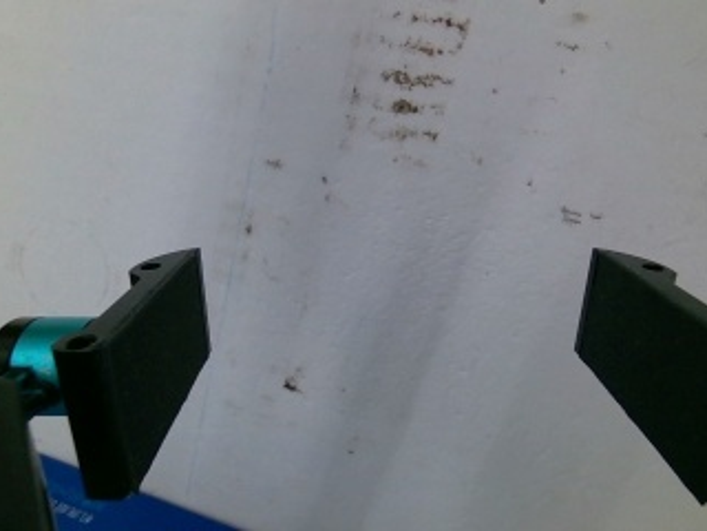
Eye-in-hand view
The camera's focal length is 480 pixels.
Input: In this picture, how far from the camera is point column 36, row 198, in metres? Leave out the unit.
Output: 0.233
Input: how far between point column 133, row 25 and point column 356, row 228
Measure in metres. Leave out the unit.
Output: 0.133
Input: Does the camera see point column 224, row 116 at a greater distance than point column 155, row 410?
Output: yep
